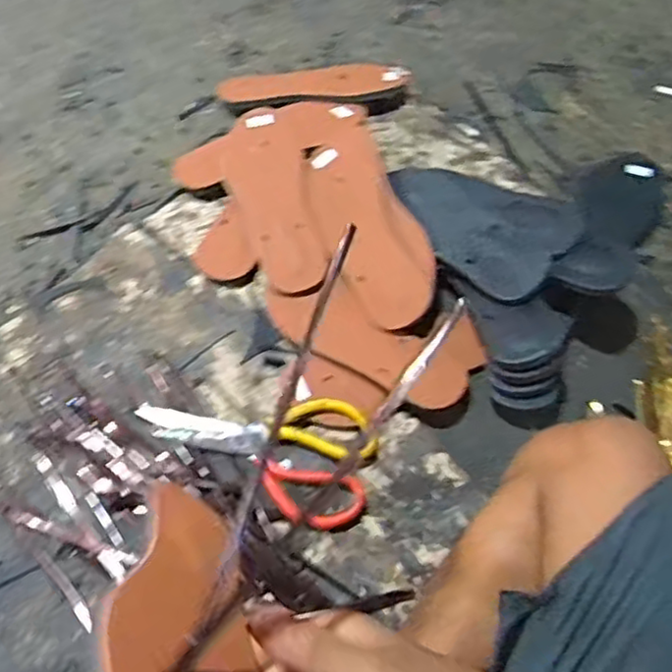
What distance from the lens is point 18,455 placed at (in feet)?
2.265

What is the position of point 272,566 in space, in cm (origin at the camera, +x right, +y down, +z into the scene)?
(-5.9, 21.4, 64.9)

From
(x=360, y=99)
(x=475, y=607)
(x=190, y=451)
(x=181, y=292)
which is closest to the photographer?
(x=475, y=607)

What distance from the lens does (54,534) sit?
653 mm

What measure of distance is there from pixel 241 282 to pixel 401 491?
29.2cm

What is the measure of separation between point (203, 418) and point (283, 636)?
0.400 metres

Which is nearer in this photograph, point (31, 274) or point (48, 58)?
point (31, 274)

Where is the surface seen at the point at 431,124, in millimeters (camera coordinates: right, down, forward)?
(125, -276, 911)

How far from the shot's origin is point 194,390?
72.8cm

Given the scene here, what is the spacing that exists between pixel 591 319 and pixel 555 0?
1.828 ft

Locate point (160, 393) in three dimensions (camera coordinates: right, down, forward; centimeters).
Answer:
(-18.2, 6.0, 72.5)

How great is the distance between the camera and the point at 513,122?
3.041ft

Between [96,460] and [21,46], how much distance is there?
0.634 m

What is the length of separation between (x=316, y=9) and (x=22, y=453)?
2.437 feet

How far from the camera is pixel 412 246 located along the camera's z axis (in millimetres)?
742

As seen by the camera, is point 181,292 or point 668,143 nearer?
point 181,292

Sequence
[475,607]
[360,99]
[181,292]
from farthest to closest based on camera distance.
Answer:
[360,99] → [181,292] → [475,607]

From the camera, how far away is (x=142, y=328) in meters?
0.767

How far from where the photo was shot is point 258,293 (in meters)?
0.782

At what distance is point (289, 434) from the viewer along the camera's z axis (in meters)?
0.701

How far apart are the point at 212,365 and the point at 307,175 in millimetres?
246

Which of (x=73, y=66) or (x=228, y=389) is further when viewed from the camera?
(x=73, y=66)

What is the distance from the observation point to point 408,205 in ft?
2.569
